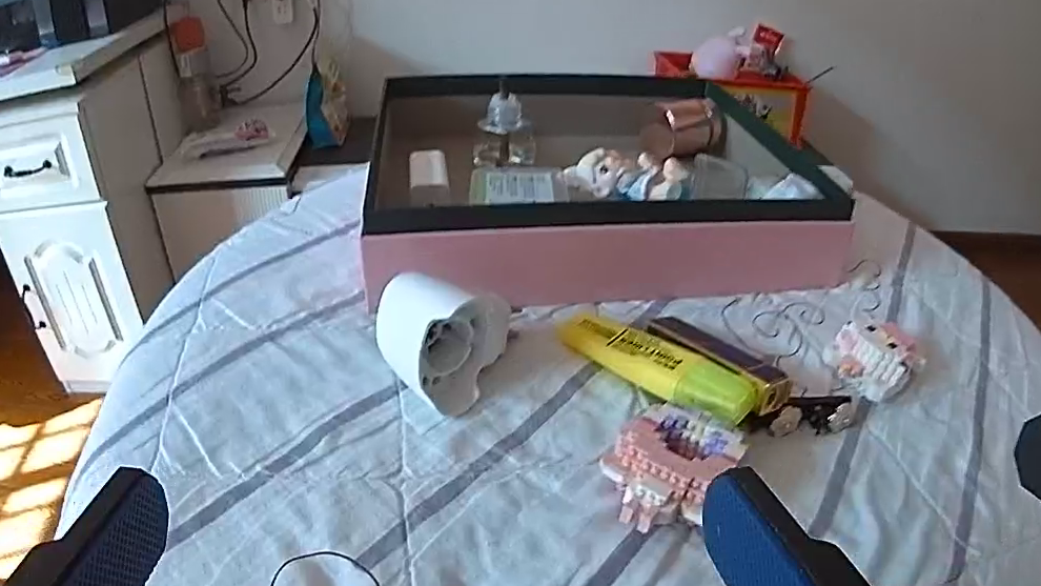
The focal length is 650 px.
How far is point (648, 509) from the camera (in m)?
0.21
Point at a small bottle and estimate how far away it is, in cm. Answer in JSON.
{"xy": [505, 141], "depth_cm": 45.0}
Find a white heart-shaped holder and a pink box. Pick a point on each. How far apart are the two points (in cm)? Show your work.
White heart-shaped holder: at (441, 336), depth ≈ 28.3 cm
Pink box: at (569, 250), depth ≈ 31.8 cm
Gap across the image ≈ 7.5 cm
Depth gap = 31.8 - 28.3 = 3.5 cm
Total distance = sqrt(gap across the image^2 + depth gap^2) = sqrt(7.5^2 + 3.5^2) = 8.3 cm
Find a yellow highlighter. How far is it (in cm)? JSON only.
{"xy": [674, 374], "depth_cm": 25.6}
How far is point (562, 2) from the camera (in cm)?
133.3
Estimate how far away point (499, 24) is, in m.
1.37
